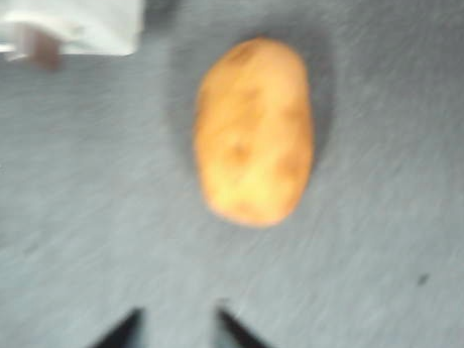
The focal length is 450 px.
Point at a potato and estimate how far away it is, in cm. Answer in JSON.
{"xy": [252, 139], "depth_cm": 22.0}
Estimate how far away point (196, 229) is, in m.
0.289
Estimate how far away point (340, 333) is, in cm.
27.5
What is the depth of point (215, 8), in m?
0.274
